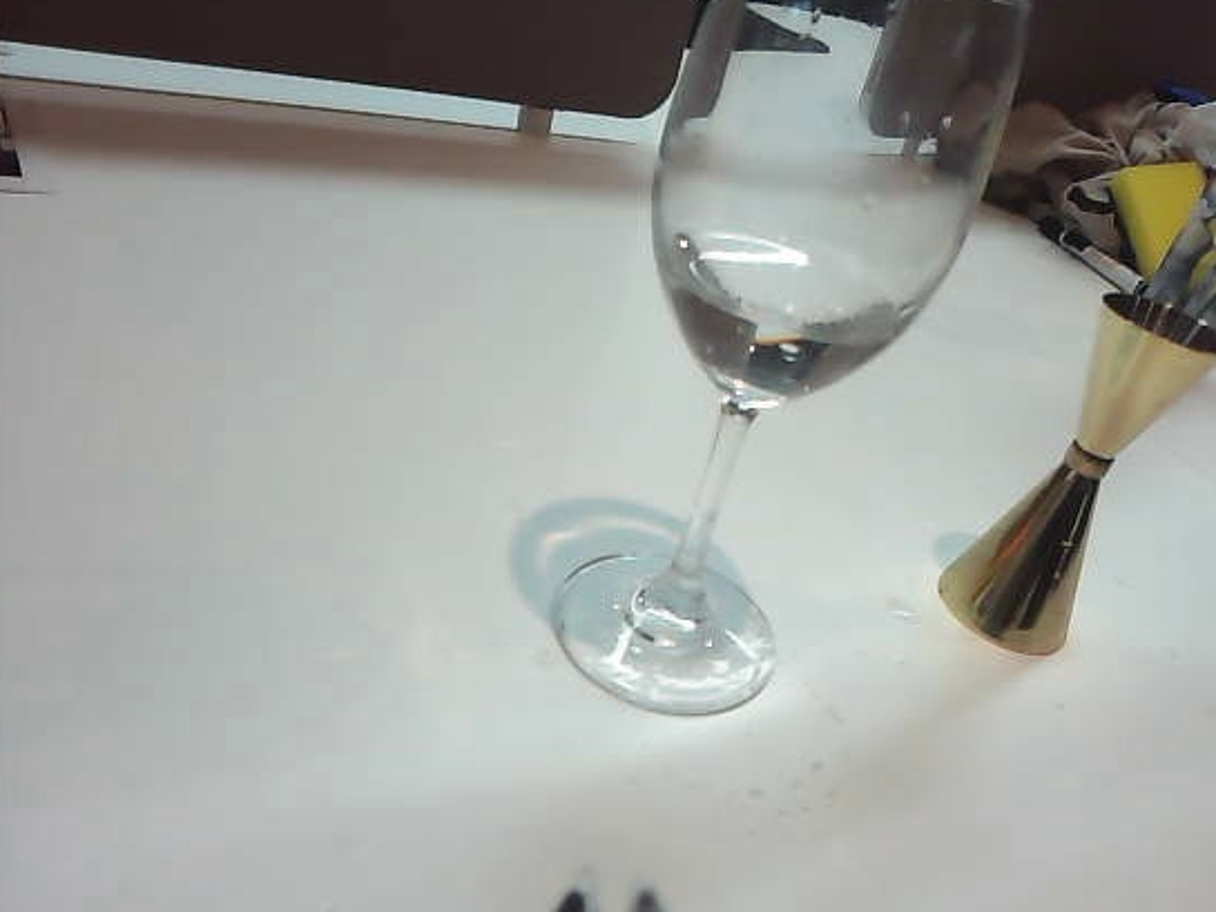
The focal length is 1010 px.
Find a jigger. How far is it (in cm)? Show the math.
Position in the image: (1009, 587)
Endpoints: (987, 635), (1173, 307)
Apparent size = √((1173 − 987)² + (635 − 307)²) = 377 px
Real size ≈ 13.0 cm
Distance = focal length × real size / apparent size = 1010 × 13.0 / 377 = 34.8 cm
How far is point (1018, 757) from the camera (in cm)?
32.8
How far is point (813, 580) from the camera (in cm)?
37.6
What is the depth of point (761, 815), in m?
0.280
